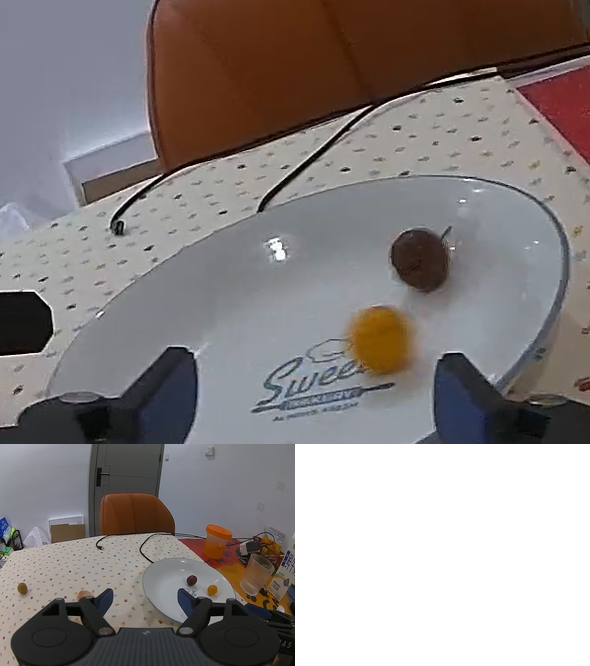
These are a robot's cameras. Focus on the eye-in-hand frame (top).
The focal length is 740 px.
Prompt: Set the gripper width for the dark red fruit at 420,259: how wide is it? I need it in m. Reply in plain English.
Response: The real-world width of the dark red fruit at 420,259 is close to 0.026 m.

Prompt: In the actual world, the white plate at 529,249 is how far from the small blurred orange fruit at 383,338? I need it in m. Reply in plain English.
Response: Measured point to point, the white plate at 529,249 and the small blurred orange fruit at 383,338 are 0.064 m apart.

